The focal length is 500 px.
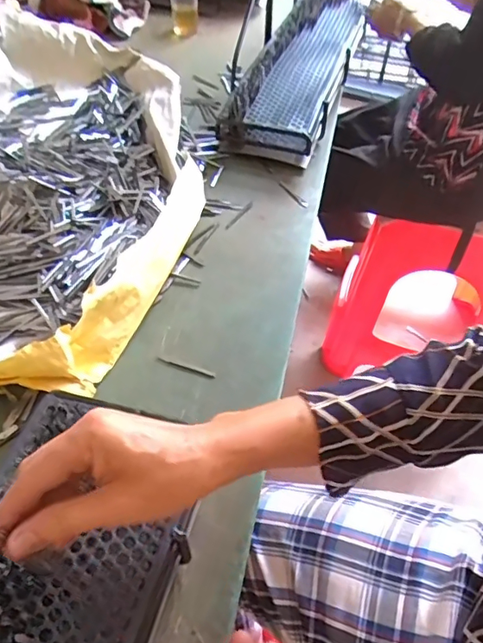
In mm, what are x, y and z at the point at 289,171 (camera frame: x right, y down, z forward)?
(75, -235, 788)

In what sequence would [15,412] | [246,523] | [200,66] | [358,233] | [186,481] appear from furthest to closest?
[358,233]
[200,66]
[15,412]
[246,523]
[186,481]

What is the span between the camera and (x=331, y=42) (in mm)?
987

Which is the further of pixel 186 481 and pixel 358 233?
pixel 358 233

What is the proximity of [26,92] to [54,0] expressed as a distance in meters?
0.37

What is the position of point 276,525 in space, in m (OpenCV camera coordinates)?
(0.034, 0.200, 0.477)

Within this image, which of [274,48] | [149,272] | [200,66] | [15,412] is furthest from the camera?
[200,66]

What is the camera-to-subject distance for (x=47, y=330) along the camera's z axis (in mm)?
535

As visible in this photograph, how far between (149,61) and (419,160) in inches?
20.56

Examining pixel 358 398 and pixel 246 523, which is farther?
pixel 246 523

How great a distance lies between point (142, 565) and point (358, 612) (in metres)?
0.20

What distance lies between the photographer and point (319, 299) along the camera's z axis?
148.5 centimetres

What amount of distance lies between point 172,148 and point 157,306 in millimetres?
302

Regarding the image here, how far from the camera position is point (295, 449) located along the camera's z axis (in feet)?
1.01

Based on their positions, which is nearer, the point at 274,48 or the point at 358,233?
the point at 274,48

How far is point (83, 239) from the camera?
24.60 inches

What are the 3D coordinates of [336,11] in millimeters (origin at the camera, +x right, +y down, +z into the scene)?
(203, -657, 1074)

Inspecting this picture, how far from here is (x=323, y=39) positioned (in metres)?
1.00

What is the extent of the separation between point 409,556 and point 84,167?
634 millimetres

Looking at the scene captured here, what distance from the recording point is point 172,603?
1.244 feet

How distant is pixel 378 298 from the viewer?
109.3 cm

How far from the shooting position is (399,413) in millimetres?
320

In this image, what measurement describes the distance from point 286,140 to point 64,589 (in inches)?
26.50
